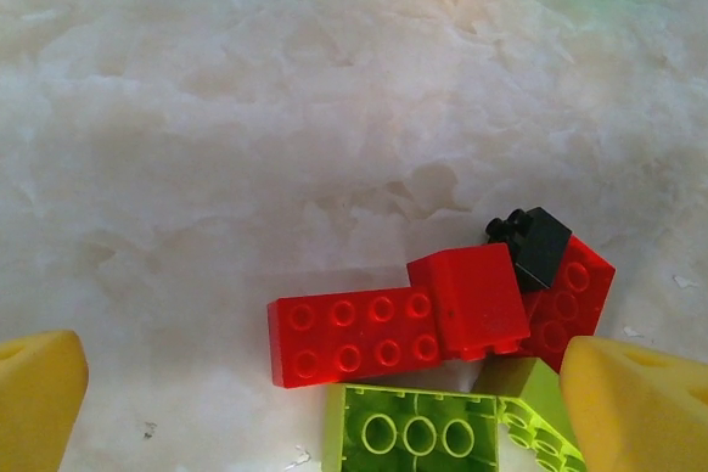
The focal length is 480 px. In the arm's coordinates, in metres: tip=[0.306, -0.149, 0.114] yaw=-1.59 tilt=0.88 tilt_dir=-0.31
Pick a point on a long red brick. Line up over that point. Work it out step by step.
Long red brick: at (352, 340)
Going straight down, the gripper lands at: (235, 365)
Error right in the picture ≈ 0.039 m
Error up in the picture ≈ 0.009 m
Picture right, in the arm's axes = (cos(yaw), sin(yaw)) = (cos(-1.59), sin(-1.59)) = (-0.019, -1.000)
Picture up, in the arm's axes = (-sin(yaw), cos(yaw)) = (1.000, -0.019)
Move = error right × picture right + error up × picture up = 0.039 × (-0.019, -1.000) + 0.009 × (1.000, -0.019) = (0.008, -0.039) m
Goal = tip + move = (0.306, -0.149) + (0.008, -0.039) = (0.314, -0.188) m
Distance to move = √(0.008² + (-0.039)²) = 0.040 m
Lined up before moving (within 0.02 m)? 0.040 ≥ 0.02, so no
